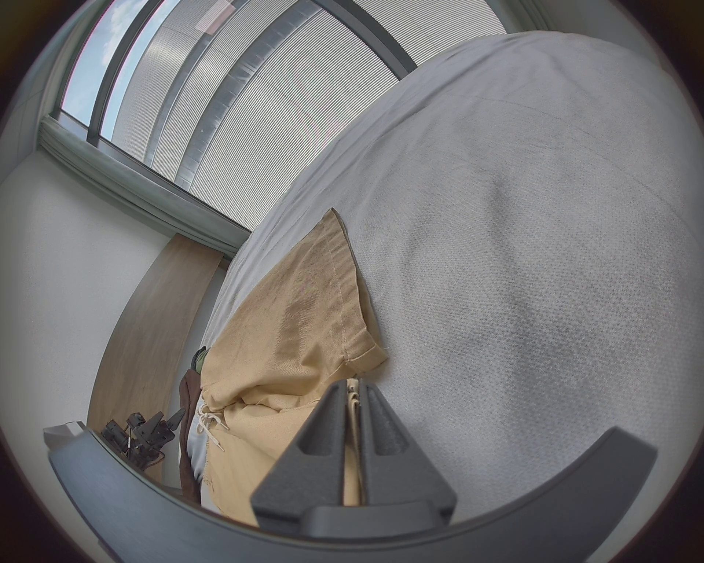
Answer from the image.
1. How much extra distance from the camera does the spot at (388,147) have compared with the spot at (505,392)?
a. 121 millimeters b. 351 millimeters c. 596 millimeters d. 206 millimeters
d
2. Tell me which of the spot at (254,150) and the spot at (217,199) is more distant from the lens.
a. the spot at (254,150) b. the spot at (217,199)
b
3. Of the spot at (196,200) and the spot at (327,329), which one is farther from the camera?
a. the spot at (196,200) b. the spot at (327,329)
a
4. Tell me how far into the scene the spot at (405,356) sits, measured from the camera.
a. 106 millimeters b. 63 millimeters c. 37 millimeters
a
